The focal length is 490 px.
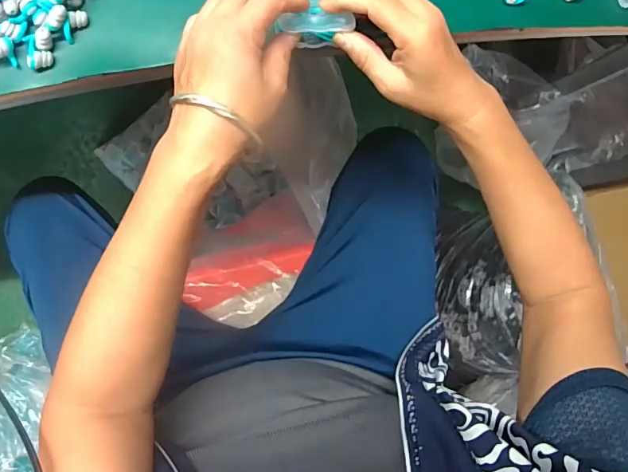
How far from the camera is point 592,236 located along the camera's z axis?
0.945 meters

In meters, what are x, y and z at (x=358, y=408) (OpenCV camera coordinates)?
(0.036, 0.132, 0.360)

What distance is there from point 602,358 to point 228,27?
332 mm

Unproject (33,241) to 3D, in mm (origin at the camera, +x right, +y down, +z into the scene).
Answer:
(-313, 15, 488)

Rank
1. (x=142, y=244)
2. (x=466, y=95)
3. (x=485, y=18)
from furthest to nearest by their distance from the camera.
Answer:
(x=485, y=18)
(x=466, y=95)
(x=142, y=244)

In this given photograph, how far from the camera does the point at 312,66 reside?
0.584 meters

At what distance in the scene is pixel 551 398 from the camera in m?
0.294

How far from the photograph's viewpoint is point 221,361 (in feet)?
1.456

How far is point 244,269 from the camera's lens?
56.9 cm

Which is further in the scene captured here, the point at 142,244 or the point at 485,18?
the point at 485,18

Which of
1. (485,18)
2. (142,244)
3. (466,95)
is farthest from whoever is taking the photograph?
(485,18)

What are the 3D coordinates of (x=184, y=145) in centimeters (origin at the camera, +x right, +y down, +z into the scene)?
(-7.6, -5.3, 27.8)

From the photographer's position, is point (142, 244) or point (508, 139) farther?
point (508, 139)

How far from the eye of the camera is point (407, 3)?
0.966 feet

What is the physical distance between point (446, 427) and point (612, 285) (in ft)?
2.683

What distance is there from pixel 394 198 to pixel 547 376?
1.004 feet

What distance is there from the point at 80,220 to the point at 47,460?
31.6 cm

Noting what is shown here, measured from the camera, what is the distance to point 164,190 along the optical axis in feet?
0.917

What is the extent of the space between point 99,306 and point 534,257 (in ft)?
1.027

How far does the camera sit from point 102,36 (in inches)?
12.11

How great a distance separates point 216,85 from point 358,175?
1.152 feet

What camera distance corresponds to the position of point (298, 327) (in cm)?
49.4
